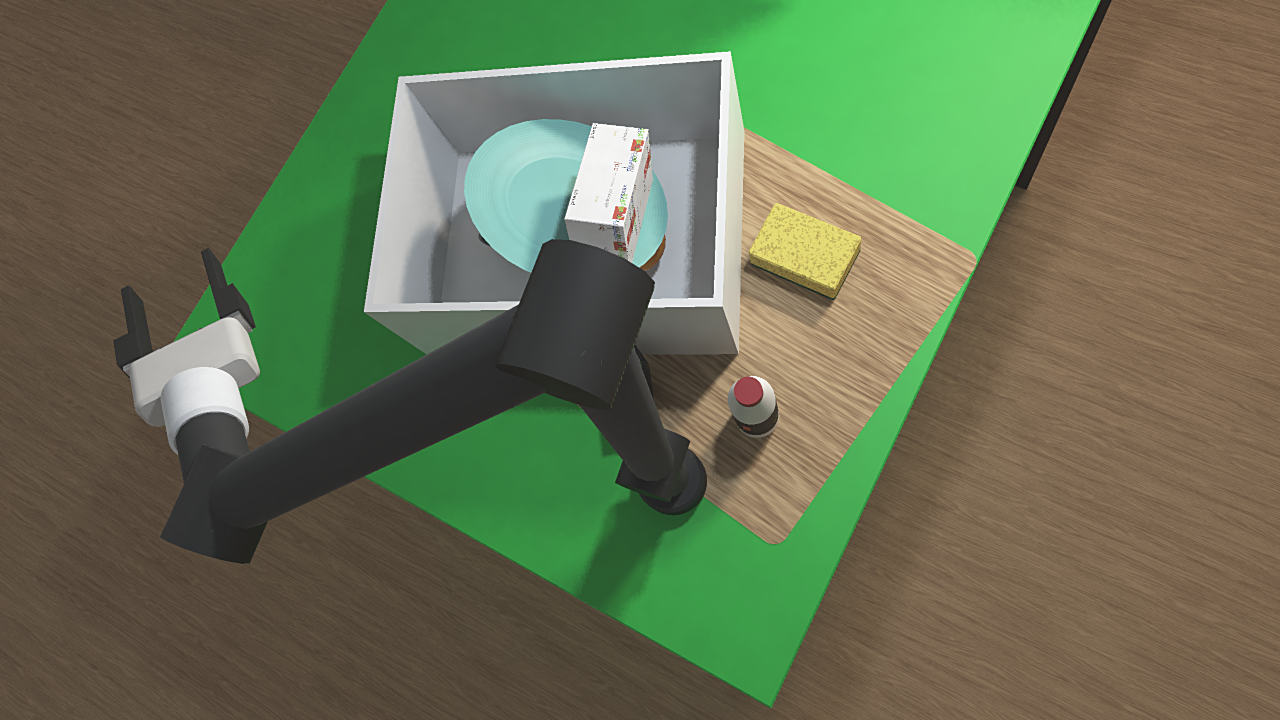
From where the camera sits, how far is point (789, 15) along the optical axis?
1.185 meters

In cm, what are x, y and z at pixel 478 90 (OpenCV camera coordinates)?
(-19.5, -32.5, 107.5)

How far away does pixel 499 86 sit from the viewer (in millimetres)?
1064

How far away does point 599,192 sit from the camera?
3.038 feet

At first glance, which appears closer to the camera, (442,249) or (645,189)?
(645,189)

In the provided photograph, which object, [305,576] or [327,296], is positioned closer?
[327,296]

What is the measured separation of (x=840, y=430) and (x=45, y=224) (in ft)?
8.232

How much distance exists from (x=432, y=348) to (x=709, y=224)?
1.249ft

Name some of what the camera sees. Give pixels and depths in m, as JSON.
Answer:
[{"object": "sponge", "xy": [805, 251], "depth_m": 1.046}]

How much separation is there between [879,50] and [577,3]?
1.399ft

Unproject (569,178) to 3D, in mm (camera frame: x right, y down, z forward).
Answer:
(-84, -216, 1057)

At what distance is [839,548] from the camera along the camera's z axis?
98.1 centimetres

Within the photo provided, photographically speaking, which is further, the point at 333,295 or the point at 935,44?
the point at 333,295

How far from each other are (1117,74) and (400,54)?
1626 millimetres

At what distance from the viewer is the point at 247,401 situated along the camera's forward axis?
46.69 inches

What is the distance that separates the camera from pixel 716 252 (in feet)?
3.034

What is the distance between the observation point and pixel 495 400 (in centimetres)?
45.4

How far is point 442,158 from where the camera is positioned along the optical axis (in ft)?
3.842
